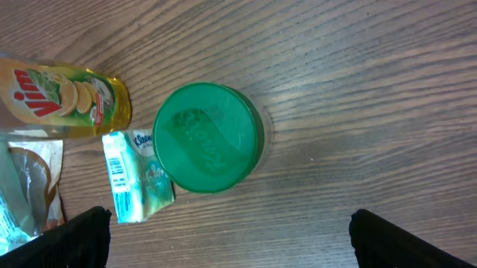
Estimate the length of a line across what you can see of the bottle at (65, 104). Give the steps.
Actual span ≈ 5.9 cm
Endpoints: (65, 63), (65, 137)
Span in pixels = 137 - 63 = 74 px
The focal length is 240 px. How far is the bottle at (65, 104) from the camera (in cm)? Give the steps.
Depth = focal length * actual span / span in pixels = 240 * 5.9 / 74 = 19.1 cm
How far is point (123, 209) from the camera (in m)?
0.19
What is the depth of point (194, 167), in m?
0.14
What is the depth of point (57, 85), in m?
0.17
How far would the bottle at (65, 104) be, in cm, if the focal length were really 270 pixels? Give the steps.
Depth = focal length * actual span / span in pixels = 270 * 5.9 / 74 = 21.5 cm
